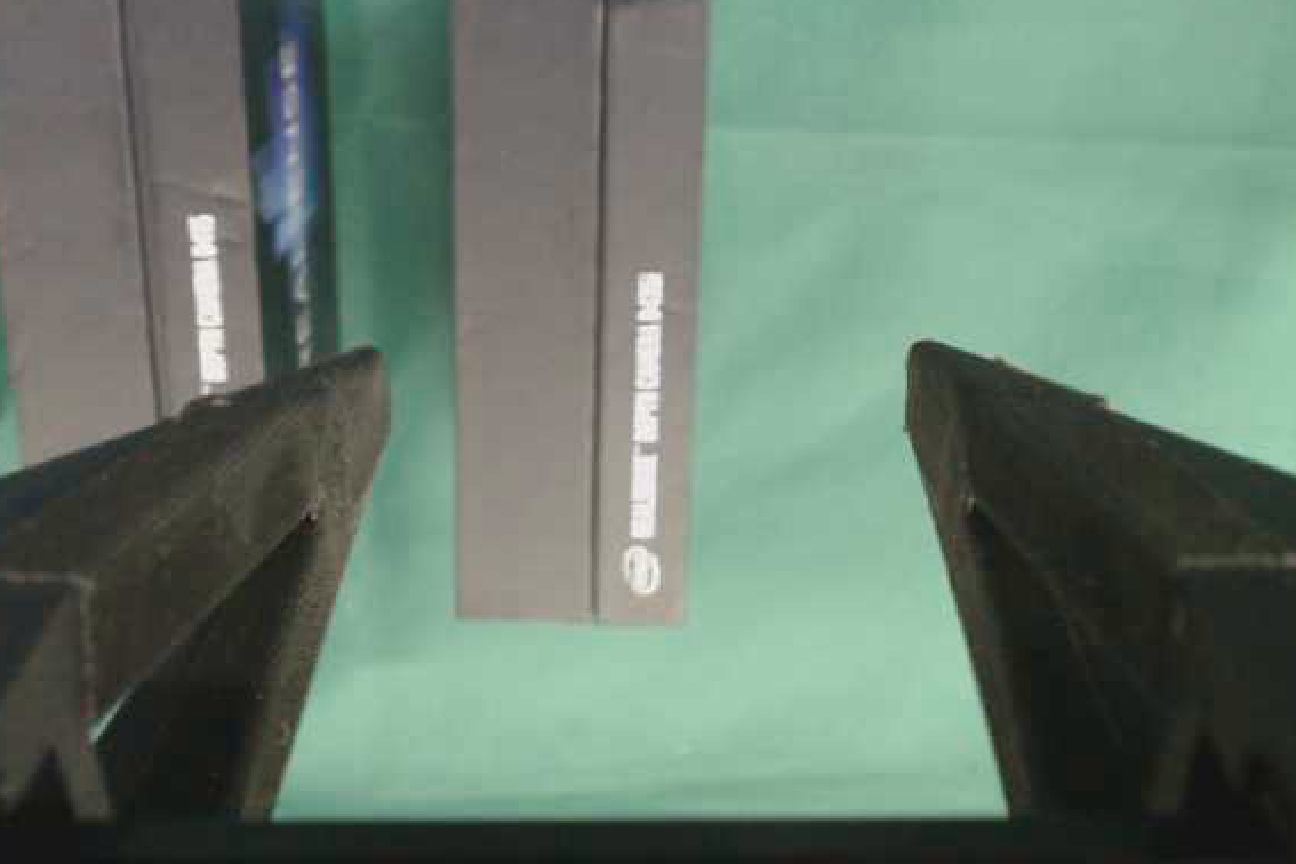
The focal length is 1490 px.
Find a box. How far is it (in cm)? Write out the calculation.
Position in the image: (577, 51)
Edges: (455, 290), (695, 290)
Size in the image = 695 - 455 = 240 px
True size ≈ 5.1 cm
Depth = focal length × true size / size in the image = 1490 × 5.1 / 240 = 31.7 cm
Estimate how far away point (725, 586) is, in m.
0.43
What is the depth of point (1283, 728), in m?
0.08
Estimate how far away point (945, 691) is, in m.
0.45
